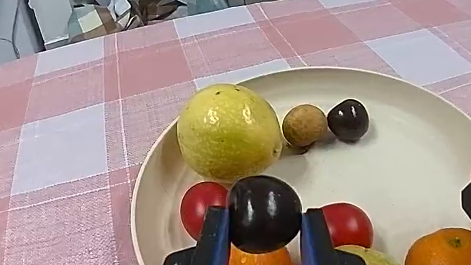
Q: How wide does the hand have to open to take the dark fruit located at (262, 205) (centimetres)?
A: 2.2
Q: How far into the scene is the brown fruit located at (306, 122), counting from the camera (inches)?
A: 9.0
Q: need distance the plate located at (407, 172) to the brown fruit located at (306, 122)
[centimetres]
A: 6.6
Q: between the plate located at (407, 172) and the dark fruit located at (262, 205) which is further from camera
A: plate
